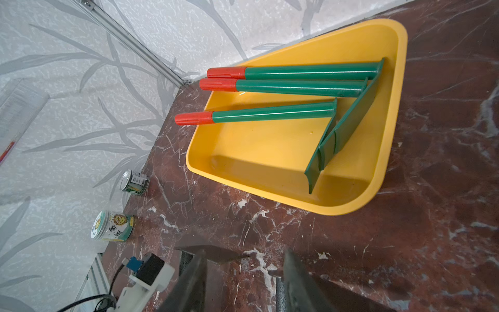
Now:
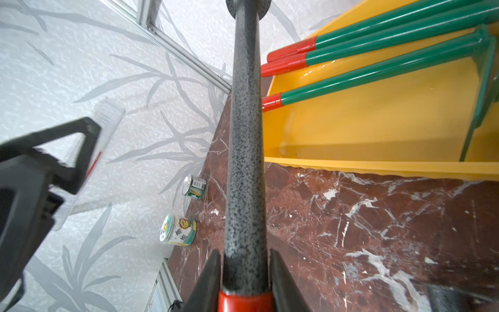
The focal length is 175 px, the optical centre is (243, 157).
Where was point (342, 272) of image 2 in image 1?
[239, 265]
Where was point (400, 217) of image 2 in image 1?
[278, 226]
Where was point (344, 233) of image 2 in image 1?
[245, 235]
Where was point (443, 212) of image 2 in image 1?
[299, 224]
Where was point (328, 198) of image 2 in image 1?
[240, 206]
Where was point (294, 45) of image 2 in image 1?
[229, 69]
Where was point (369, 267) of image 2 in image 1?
[255, 261]
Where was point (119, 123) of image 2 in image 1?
[41, 107]
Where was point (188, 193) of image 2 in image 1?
[126, 189]
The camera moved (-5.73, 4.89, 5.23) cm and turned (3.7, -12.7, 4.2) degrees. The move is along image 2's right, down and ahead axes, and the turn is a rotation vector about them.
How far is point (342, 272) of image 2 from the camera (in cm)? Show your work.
In image 1: (239, 265)
Lens distortion: small, but non-square pixels can throw off triangulation
Depth by eye ≈ 22.4 cm
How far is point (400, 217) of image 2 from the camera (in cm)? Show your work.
In image 1: (278, 226)
Lens distortion: small
Without the rotation = (278, 226) rotated by (-3.7, 12.7, -4.2) degrees = (329, 241)
Disparity in x = 329 - 400 = -71 px
Pixels from centre = 329 - 243 = 86 px
Depth = (focal length · move right - pixels from centre · move ahead) / disparity = (175 · (-5.73) - 86 · 5.23) / (-71) = (-1002.75 - 449.78) / (-71) = -1452.53 / (-71) = 20.5 cm
